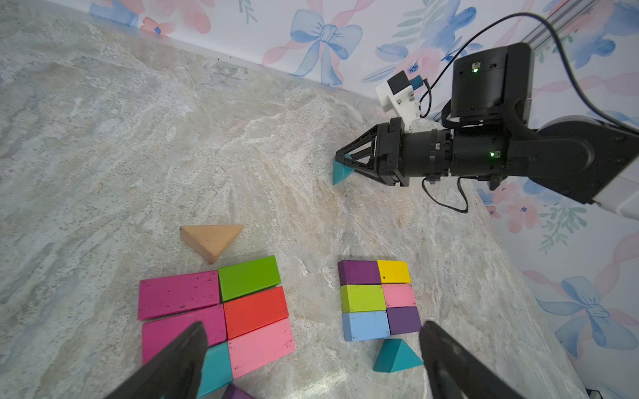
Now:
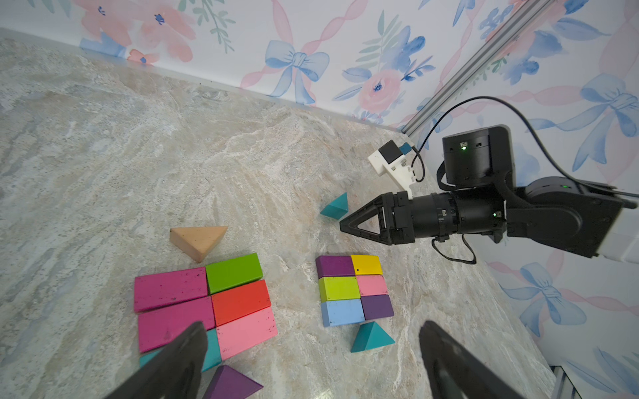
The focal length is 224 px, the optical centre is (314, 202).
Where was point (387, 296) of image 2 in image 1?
[415, 308]
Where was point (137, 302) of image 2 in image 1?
[142, 309]
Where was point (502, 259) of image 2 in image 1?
[540, 268]
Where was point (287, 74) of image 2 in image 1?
[314, 50]
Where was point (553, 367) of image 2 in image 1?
[589, 391]
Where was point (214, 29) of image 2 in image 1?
out of view
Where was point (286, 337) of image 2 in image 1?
[304, 351]
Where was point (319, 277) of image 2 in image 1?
[342, 284]
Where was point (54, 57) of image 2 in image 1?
[60, 23]
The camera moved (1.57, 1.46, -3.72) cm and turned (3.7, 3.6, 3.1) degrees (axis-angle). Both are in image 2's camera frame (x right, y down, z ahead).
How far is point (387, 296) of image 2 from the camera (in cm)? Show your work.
In image 1: (415, 308)
Lens distortion: small, but non-square pixels can throw off triangulation
Estimated depth ~ 35.3 cm
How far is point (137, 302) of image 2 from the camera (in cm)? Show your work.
In image 1: (142, 309)
Lens distortion: small, but non-square pixels can throw off triangulation
Estimated depth ~ 20.0 cm
